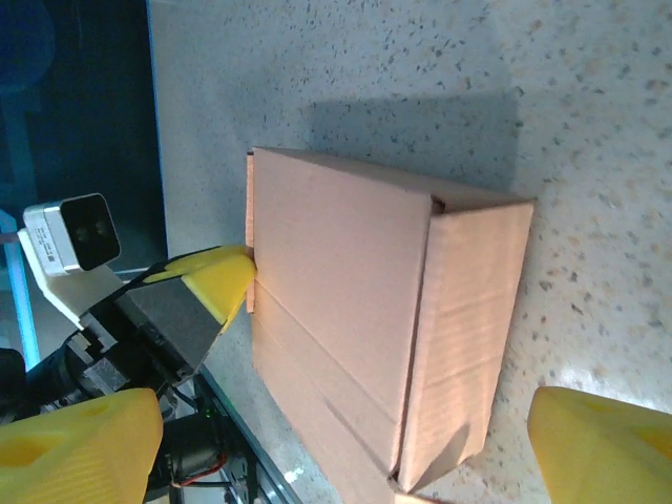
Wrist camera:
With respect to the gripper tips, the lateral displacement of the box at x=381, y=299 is 13mm right.
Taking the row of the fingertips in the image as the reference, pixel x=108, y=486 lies below it.
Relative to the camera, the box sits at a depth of 136mm.
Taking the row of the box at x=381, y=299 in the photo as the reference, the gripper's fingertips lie below it.
